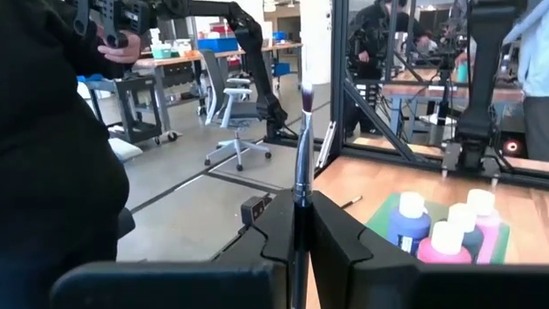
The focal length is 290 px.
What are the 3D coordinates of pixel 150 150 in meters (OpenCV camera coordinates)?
(-1.503, -0.048, 3.464)

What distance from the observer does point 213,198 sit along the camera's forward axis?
91.95 inches

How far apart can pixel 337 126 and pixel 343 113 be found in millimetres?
44

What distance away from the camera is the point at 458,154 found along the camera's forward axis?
76.8 cm

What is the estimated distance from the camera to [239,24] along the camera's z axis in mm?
824

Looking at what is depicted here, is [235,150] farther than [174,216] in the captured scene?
Yes

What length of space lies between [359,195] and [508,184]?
14.42 inches

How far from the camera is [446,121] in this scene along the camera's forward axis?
9.458ft

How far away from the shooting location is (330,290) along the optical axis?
77 millimetres

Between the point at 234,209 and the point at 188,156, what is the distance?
129.5 cm

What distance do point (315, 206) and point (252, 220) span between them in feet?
1.60

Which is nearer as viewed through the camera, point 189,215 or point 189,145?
point 189,215

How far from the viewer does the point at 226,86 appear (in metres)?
2.76

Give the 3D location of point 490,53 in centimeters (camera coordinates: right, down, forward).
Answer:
(45.1, -21.1, 59.1)

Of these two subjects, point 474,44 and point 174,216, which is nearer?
point 474,44

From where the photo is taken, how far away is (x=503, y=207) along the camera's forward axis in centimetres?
59.9

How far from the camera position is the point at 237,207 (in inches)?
86.22
